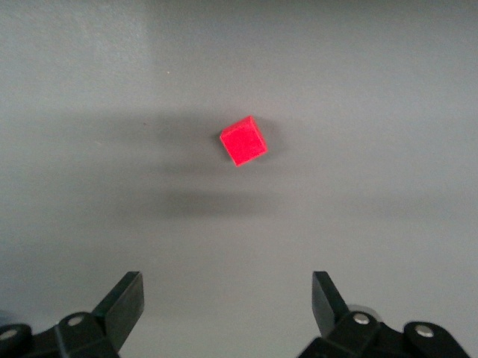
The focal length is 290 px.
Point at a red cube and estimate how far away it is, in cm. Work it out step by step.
Location: (243, 141)
Edges: (234, 124), (253, 159)
Size in pixels = √((253 − 234)² + (159 − 124)²) = 40 px
Actual size ≈ 4.0 cm
Depth = focal length × actual size ÷ size in pixels = 290 × 4.0 ÷ 40 = 29.0 cm
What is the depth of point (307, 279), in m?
0.381
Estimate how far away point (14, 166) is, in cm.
33.2
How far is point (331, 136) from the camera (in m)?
0.310
